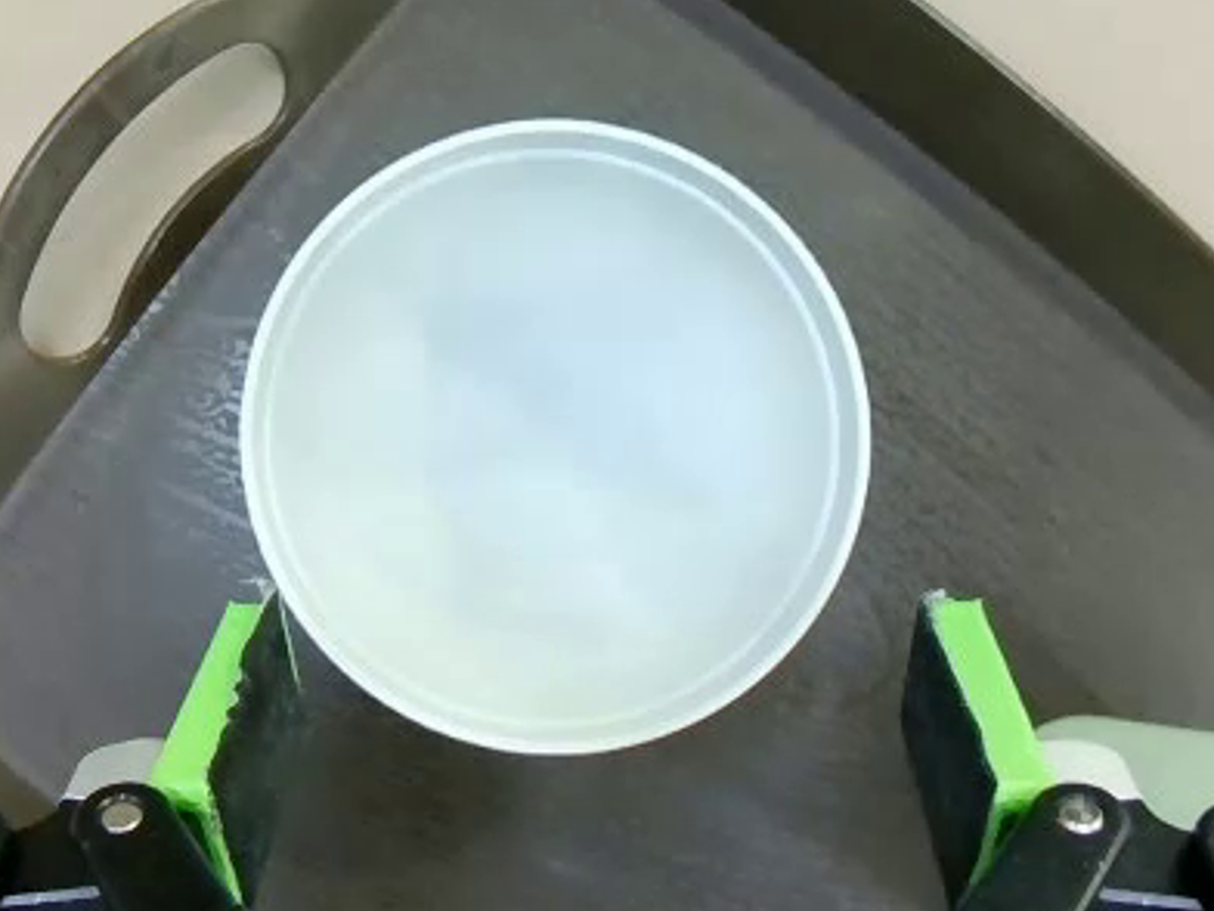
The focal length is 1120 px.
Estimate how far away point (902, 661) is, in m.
0.25
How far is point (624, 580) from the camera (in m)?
0.24
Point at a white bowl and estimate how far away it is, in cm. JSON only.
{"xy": [555, 398], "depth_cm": 24.1}
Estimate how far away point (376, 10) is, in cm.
25.7
